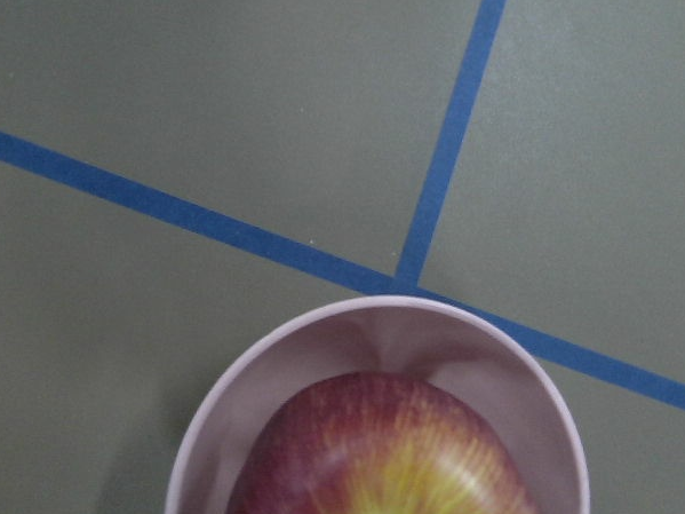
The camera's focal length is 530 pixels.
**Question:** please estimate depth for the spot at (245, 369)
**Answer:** 16.4 centimetres from the camera.

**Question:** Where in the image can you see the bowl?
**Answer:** (395, 341)

